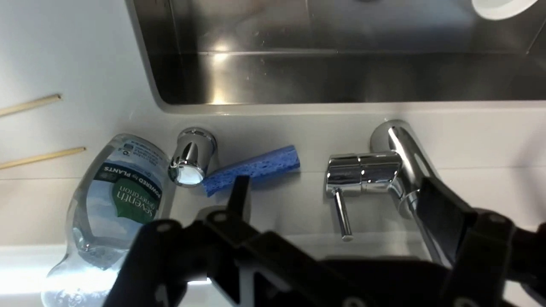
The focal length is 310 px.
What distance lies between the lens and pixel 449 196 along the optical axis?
134 mm

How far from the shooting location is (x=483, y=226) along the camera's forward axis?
0.362 ft

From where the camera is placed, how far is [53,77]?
324mm

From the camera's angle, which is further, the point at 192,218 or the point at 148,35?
the point at 192,218

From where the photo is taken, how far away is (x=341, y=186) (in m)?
0.338

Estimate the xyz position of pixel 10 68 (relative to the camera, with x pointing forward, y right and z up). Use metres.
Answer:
(0.315, -0.267, 0.087)

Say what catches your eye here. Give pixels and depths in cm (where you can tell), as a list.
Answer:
- chrome cap (193, 155): 35.0 cm
- blue sponge (254, 168): 34.2 cm
- clear soap bottle (128, 188)

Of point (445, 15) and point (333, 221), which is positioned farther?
point (445, 15)

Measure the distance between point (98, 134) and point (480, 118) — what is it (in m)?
0.466

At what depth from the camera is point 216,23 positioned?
0.463 metres

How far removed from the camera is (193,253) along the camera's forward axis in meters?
0.111

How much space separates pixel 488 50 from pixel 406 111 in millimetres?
263

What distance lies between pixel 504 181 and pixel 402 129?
187mm

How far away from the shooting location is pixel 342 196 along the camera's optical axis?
0.333 metres

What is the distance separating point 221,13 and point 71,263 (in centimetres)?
36.6

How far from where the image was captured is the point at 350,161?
0.345 metres

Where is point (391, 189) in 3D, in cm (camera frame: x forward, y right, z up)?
(34.0, 12.6, -3.7)
